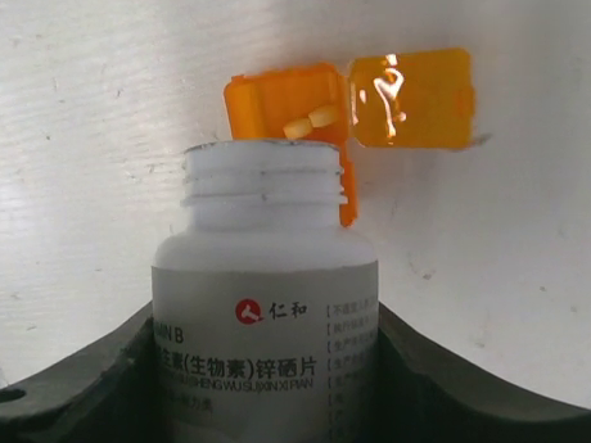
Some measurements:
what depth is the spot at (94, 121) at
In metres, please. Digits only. 0.195
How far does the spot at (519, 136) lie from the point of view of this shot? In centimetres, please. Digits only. 18.7
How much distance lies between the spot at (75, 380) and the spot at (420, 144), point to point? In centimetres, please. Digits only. 11.7
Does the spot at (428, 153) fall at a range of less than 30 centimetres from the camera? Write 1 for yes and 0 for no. 1
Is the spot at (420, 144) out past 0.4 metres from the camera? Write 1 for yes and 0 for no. 0
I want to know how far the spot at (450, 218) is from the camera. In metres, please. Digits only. 0.201
